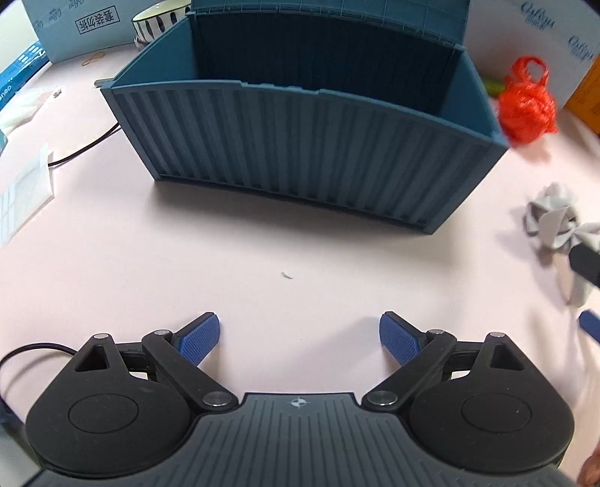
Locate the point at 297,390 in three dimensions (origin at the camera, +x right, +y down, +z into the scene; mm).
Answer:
(-1, 79, 145)

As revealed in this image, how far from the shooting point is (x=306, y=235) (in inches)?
7.16

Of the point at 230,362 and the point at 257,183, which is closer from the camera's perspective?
the point at 230,362

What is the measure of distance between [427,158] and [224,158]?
0.378 feet

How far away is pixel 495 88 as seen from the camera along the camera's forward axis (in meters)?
0.25

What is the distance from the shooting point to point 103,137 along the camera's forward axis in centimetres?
22.0

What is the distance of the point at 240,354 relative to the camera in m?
0.15

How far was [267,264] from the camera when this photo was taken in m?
0.17

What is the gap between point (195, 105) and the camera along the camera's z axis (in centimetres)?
12.1

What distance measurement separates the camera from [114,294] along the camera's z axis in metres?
0.16

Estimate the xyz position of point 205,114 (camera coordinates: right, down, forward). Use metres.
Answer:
(-0.048, -0.071, 0.127)

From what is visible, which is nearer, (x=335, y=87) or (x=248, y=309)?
(x=248, y=309)

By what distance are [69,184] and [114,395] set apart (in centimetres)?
25.1

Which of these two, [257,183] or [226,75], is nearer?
[257,183]

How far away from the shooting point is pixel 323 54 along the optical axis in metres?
0.18

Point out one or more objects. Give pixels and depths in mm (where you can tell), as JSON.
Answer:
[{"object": "black cable", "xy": [87, 147]}, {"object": "dark blue ribbed storage box", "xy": [308, 149], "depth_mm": 138}, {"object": "striped bowl", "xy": [157, 18]}, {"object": "rubber band", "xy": [93, 58]}]

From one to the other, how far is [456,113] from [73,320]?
1.014ft

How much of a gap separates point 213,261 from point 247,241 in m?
0.03
